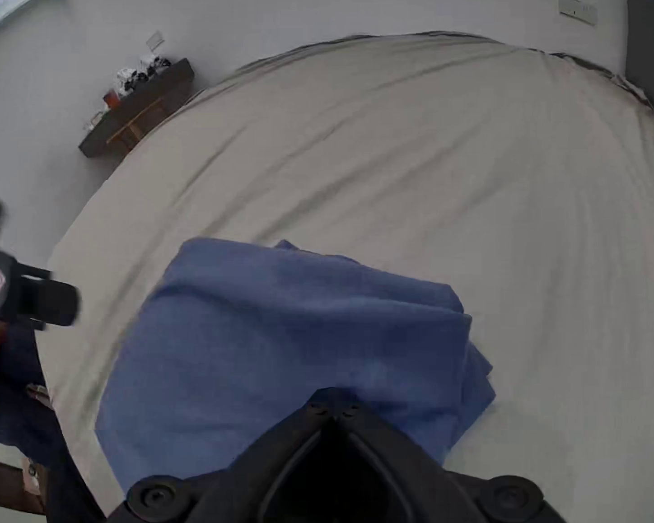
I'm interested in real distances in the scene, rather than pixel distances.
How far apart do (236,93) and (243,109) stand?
24.9 cm

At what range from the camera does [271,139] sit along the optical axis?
0.36m

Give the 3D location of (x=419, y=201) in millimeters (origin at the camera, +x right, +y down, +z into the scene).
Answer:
(77, -52, 204)

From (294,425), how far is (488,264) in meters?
0.16

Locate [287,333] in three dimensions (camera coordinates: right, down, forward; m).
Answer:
(-0.019, 0.035, 0.120)

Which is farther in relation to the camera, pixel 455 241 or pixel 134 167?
pixel 134 167

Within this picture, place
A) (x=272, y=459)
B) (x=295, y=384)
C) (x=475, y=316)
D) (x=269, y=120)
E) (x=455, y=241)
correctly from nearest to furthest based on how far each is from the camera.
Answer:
(x=272, y=459)
(x=295, y=384)
(x=475, y=316)
(x=455, y=241)
(x=269, y=120)

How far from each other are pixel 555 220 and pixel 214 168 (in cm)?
43.0

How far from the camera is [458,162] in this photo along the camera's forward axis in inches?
8.72

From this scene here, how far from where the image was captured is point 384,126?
0.966 feet

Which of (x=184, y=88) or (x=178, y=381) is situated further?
(x=184, y=88)

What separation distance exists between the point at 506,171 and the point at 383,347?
217 mm

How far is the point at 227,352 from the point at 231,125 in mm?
504

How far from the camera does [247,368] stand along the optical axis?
122 mm

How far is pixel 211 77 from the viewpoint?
1.25m

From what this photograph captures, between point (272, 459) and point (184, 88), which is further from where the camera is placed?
point (184, 88)

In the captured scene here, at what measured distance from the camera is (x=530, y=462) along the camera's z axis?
0.257ft

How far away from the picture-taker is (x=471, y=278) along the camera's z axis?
153 millimetres

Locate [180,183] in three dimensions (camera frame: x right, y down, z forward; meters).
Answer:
(-0.246, -0.136, 0.380)

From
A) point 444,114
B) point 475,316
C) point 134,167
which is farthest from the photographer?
point 134,167

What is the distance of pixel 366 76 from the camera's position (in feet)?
1.48

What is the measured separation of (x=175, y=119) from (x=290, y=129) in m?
0.78

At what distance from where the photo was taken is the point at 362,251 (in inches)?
7.48
